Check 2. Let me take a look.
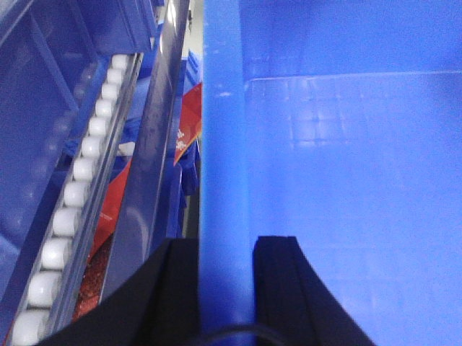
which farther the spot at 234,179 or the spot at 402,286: the spot at 402,286
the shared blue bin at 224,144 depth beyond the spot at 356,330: 6.7 cm
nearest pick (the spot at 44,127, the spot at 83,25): the spot at 44,127
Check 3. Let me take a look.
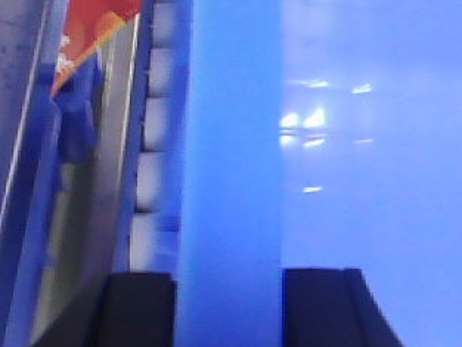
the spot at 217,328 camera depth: 9.4 cm
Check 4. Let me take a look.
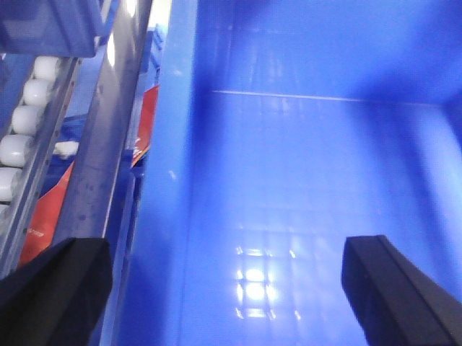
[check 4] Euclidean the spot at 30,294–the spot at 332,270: 25.5 cm
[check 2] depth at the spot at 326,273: 25.1 cm
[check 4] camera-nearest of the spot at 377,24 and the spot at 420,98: the spot at 377,24
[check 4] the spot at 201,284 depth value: 27.9 cm
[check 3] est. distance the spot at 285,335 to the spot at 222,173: 2.7 cm
